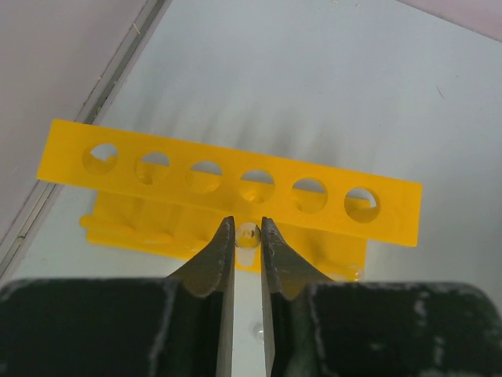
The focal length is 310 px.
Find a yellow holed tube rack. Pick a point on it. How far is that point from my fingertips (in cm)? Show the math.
Where the fingertips would meet: at (249, 227), depth: about 14.9 cm
Yellow holed tube rack: at (196, 190), depth: about 18.1 cm
Forward = object depth - fingertip depth = 18.1 - 14.9 = 3.2 cm
Right of the fingertips: about -3.2 cm
Down from the fingertips: about -1.8 cm
Total distance = sqrt(forward^2 + right^2 + down^2) = sqrt(3.2^2 + (-3.2)^2 + (-1.8)^2) = 4.9 cm
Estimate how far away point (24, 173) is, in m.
0.284
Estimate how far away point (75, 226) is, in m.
0.259
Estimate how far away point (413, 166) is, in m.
0.278
